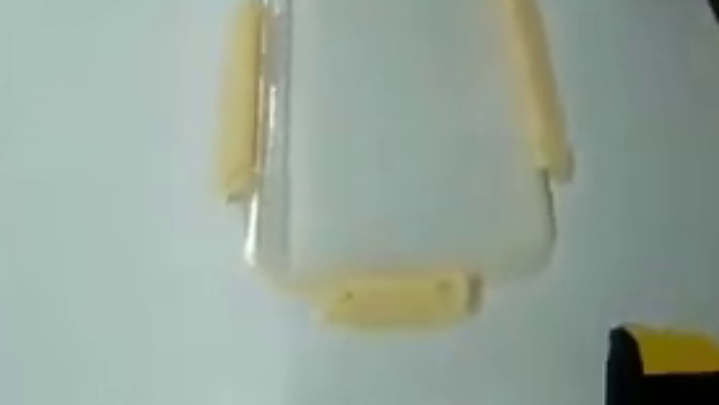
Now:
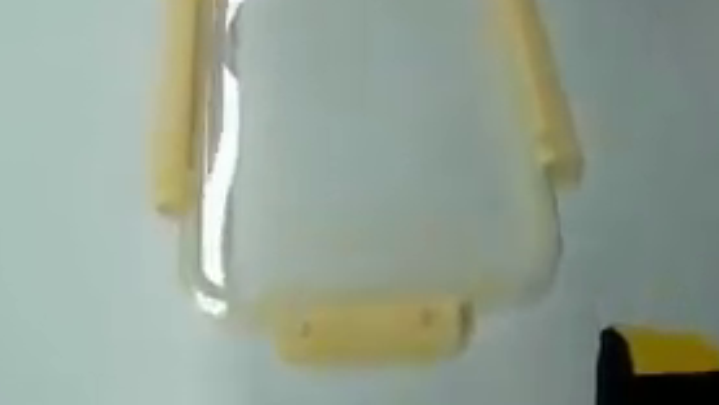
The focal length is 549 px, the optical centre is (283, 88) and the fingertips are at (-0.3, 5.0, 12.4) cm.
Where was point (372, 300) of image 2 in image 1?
[400, 274]
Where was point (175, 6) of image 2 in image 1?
[235, 27]
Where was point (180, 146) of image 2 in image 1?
[245, 146]
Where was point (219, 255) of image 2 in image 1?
[274, 235]
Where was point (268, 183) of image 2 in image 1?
[315, 177]
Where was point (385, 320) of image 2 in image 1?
[411, 291]
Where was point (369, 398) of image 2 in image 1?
[397, 354]
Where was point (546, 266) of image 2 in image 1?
[543, 247]
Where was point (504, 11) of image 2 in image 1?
[514, 42]
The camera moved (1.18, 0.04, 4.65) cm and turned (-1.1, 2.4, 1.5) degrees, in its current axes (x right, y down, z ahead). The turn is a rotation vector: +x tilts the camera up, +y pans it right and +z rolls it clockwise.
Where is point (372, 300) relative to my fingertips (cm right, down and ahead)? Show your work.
Match in image 1: (400, 274)
Lens distortion: significant, but it mostly cancels in the depth
Without the rotation = (400, 274) rotated by (1.1, -2.4, -1.5) degrees = (380, 258)
Parallax in y = 258 - 300 = -42 px
Pixels from centre = 258 - 88 = 170 px
Depth = (focal length · move down - pixels from centre · move ahead) / parallax = (549 · 0.04 - 170 · 4.65) / (-42) = (21.96 - 790.5) / (-42) = -768.54 / (-42) = 18.3 cm
Right of the camera ≈ 3.2 cm
Down from the camera ≈ 7.5 cm
Offset = (right, down, depth) - fingertips = (3.2, 7.5, 18.3) - (-0.3, 5.0, 12.4) = (3.5, 2.5, 5.9) cm
Would the fingertips close on that exact spot? no
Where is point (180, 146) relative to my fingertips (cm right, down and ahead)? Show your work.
Match in image 1: (245, 146)
Lens distortion: small
Without the rotation = (245, 146) rotated by (1.1, -2.4, -1.5) degrees = (223, 137)
Parallax in x = 223 - 180 = 43 px
Pixels from centre = 223 - 283 = -60 px
Depth = (focal length · move right - pixels from centre · move ahead) / parallax = (549 · 1.18 - (-60) · 4.65) / 43 = (647.82 - (-279)) / 43 = 926.82 / 43 = 21.6 cm
Right of the camera = (x - centre x) · depth / focal length = (180 - 283) · 21.6 / 549 = -4.1 cm
Down from the camera = (y - centre y) · depth / focal length = (146 - 88) · 21.6 / 549 = 2.3 cm
Offset = (right, down, depth) - fingertips = (-4.1, 2.3, 21.6) - (-0.3, 5.0, 12.4) = (-3.8, -2.7, 9.2) cm
Would the fingertips close on that exact spot? no
